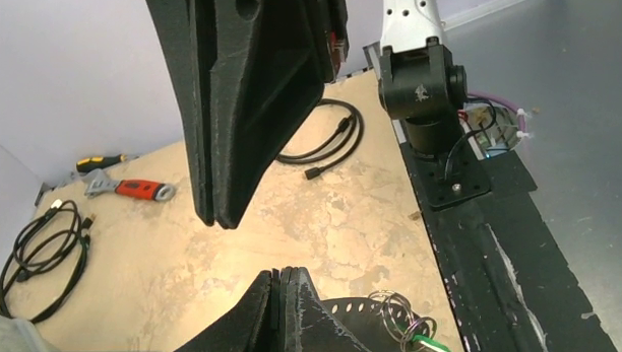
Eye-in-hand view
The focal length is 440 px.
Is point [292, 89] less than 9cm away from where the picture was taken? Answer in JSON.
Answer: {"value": false}
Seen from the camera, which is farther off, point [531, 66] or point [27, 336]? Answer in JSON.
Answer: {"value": "point [531, 66]"}
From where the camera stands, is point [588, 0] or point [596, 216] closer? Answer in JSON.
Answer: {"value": "point [596, 216]"}
